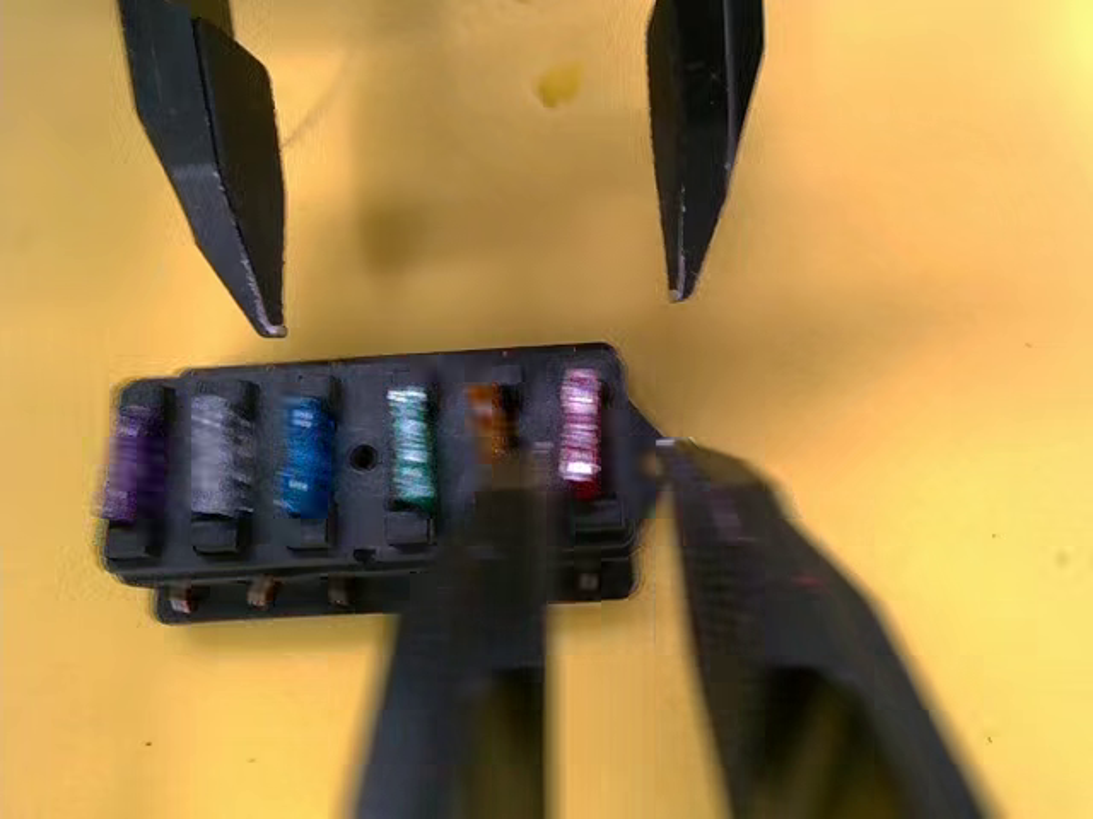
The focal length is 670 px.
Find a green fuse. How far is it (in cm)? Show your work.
Position in the image: (415, 482)
Edge pixels: (408, 387), (415, 507)
Apparent size = √((415 - 408)² + (507 - 387)²) = 120 px
Actual size ≈ 2.0 cm
Distance from the camera = focal length × actual size / apparent size = 670 × 2.0 / 120 = 11.2 cm
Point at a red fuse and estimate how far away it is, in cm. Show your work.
Position in the image: (583, 391)
Edge pixels: (580, 369), (580, 499)
Apparent size = 499 - 369 = 130 px
Actual size ≈ 2.2 cm
Distance from the camera = focal length × actual size / apparent size = 670 × 2.2 / 130 = 11.3 cm
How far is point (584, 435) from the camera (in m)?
0.108
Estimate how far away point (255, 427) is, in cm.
11.2
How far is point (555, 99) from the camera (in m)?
0.161
